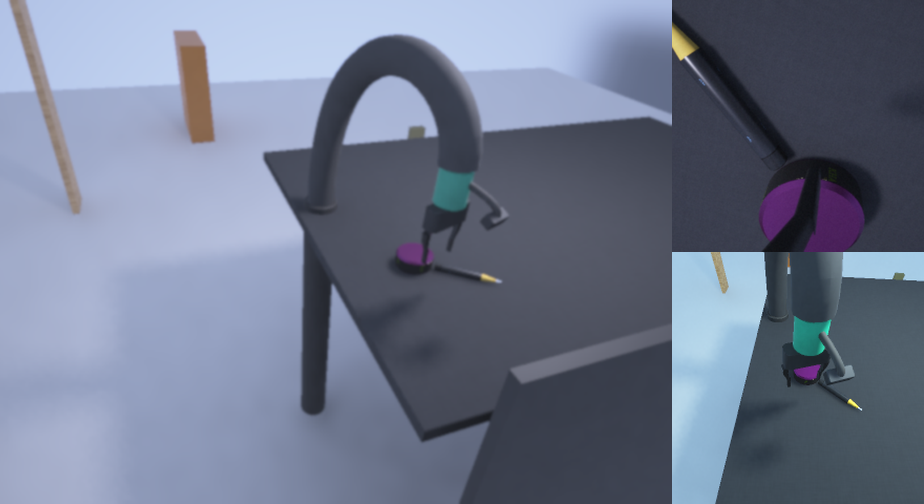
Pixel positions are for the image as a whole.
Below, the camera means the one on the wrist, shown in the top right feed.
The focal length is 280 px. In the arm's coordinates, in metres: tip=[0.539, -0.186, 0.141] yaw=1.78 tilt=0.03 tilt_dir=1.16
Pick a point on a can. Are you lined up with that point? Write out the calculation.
Can: pixel (832, 206)
Where the gripper would land: (872, 104)
Offset right in the picture ≈ -0.030 m
Offset up in the picture ≈ -0.070 m
Picture right, in the arm's axes = (cos(yaw), sin(yaw)) = (cos(1.78), sin(1.78)) = (-0.208, 0.978)
Picture up, in the arm's axes = (-sin(yaw), cos(yaw)) = (-0.978, -0.208)
Move = offset right × picture right + offset up × picture up = -0.030 × (-0.208, 0.978) + (-0.070) × (-0.978, -0.208) = (0.075, -0.015) m
Target = tip + move = (0.539, -0.186) + (0.075, -0.015) = (0.614, -0.201) m
Distance to move = √(0.075² + (-0.015)²) = 0.076 m
Lined up (within 0.02 m)? 0.076 ≥ 0.02, so no
